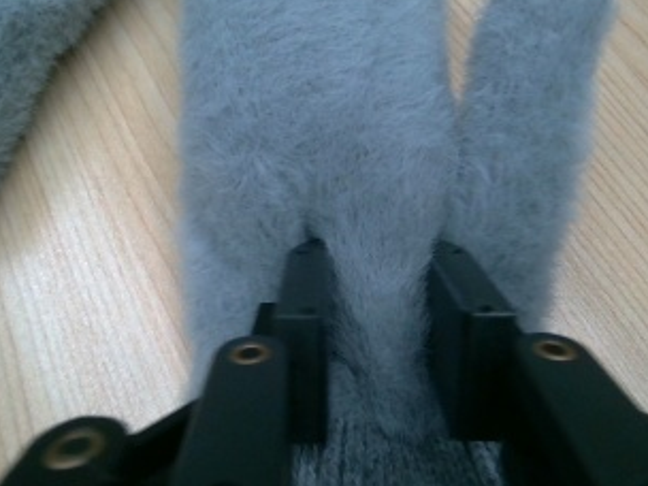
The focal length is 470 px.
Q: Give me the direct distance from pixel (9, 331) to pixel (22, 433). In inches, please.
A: That's roughly 1.0 in.
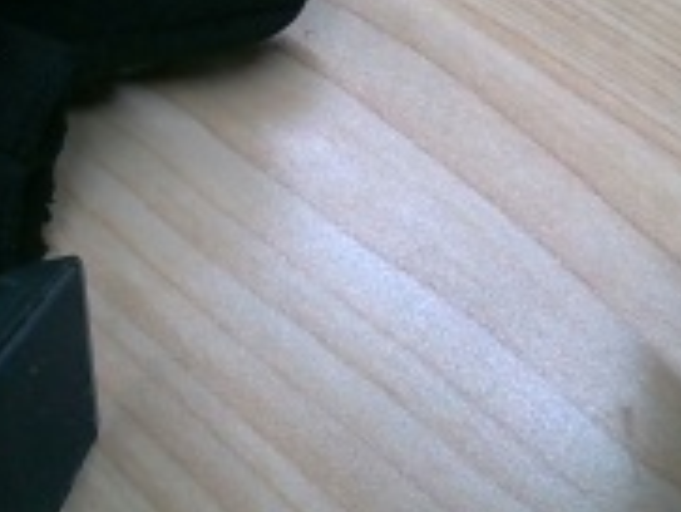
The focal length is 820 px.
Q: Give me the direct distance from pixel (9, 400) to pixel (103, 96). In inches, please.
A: That's roughly 2.8 in.
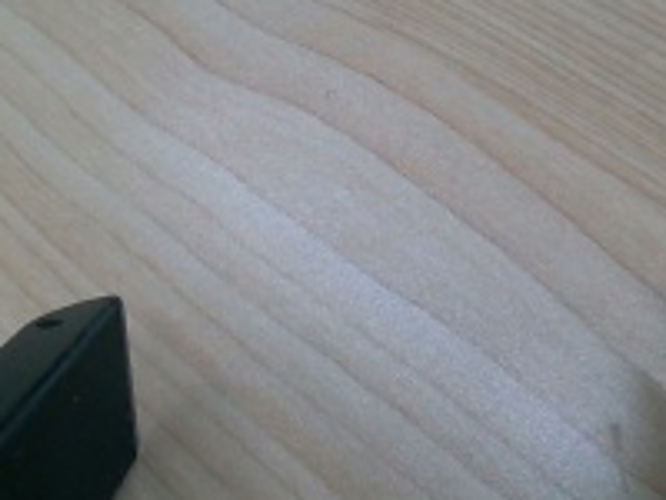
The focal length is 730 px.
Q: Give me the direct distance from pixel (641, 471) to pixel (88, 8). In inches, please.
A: That's roughly 5.2 in.
